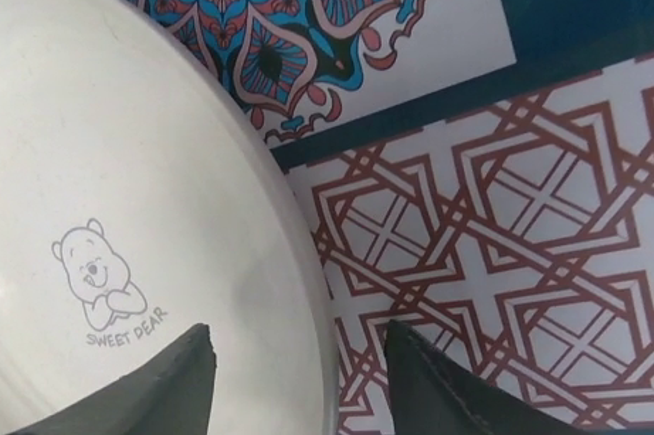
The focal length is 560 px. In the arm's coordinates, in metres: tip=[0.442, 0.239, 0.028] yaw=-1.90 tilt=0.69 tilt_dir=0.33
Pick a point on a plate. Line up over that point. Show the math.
Plate: pixel (70, 199)
Going straight down, the gripper lands at: (307, 329)
Error right in the image ≈ -0.087 m
Error up in the image ≈ 0.028 m
Image right, in the arm's axes = (cos(yaw), sin(yaw)) = (cos(-1.90), sin(-1.90)) = (-0.323, -0.946)
Image up, in the arm's axes = (-sin(yaw), cos(yaw)) = (0.946, -0.323)
Move = error right * image right + error up * image up = -0.087 * (-0.323, -0.946) + 0.028 * (0.946, -0.323) = (0.055, 0.073) m
Goal = tip + move = (0.442, 0.239) + (0.055, 0.073) = (0.497, 0.312) m
Distance to move = sqrt(0.055^2 + 0.073^2) = 0.091 m
Lined up before moving (within 0.02 m)? 0.091 >= 0.02, so no
